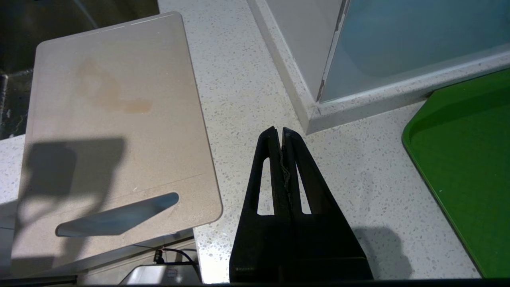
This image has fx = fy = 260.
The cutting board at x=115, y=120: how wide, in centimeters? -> 27.3 centimeters
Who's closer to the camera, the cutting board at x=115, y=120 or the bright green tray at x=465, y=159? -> the bright green tray
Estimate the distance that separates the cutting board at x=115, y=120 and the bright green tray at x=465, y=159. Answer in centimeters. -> 50.9 centimeters
